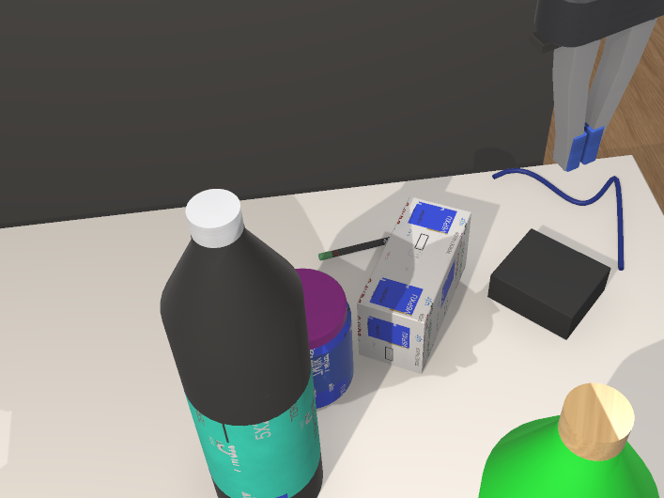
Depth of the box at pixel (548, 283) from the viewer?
783 millimeters
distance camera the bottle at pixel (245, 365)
511 millimeters
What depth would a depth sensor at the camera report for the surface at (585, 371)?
759 millimeters
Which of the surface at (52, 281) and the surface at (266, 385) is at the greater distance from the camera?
the surface at (52, 281)
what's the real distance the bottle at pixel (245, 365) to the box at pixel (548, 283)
368 millimeters
